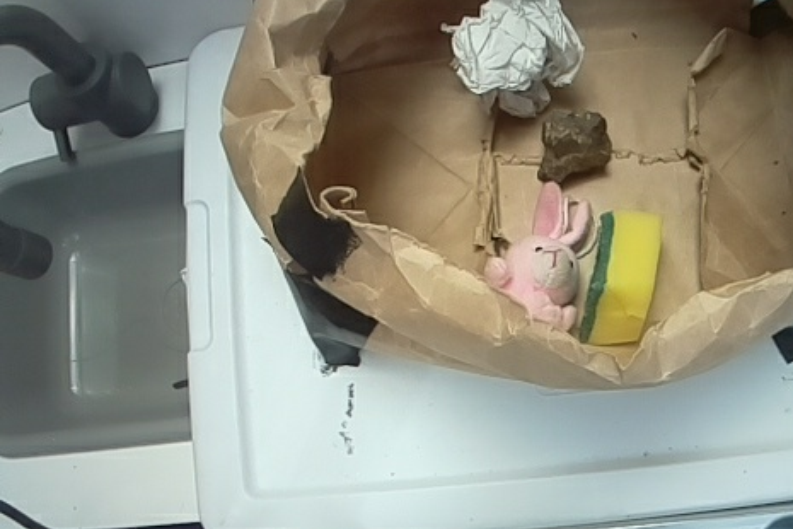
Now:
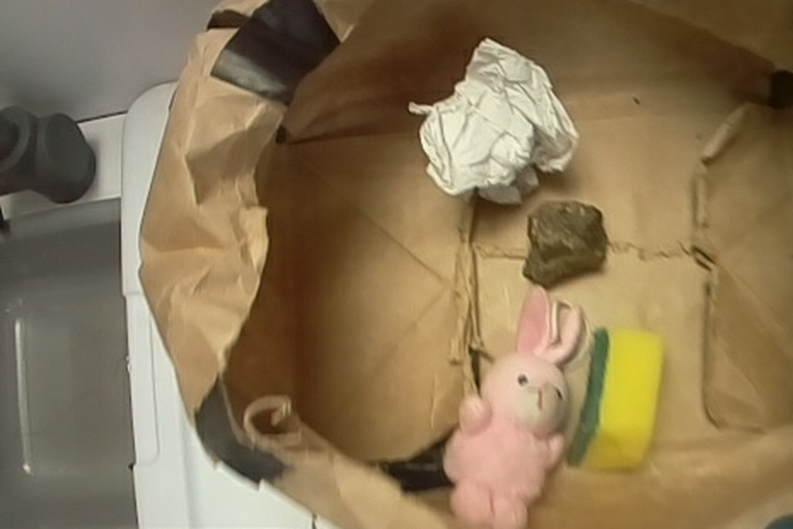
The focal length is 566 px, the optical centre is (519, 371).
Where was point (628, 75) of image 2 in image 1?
[626, 13]
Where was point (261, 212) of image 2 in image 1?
[325, 79]
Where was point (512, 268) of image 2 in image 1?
[528, 173]
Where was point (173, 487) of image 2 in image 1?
[223, 370]
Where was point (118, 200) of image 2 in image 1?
[181, 131]
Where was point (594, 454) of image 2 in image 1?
[601, 319]
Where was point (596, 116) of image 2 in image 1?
[599, 48]
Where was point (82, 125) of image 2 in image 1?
[148, 69]
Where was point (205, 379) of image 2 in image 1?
[283, 186]
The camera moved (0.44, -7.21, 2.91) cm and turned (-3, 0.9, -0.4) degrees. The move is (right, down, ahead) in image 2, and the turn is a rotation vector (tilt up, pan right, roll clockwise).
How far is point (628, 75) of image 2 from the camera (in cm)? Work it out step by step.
Match in image 1: (626, 13)
Lens distortion: too large to triangulate
Depth ≈ 26.0 cm
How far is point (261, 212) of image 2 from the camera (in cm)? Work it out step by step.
Match in image 1: (325, 79)
Lens distortion: too large to triangulate
Depth ≈ 17.0 cm
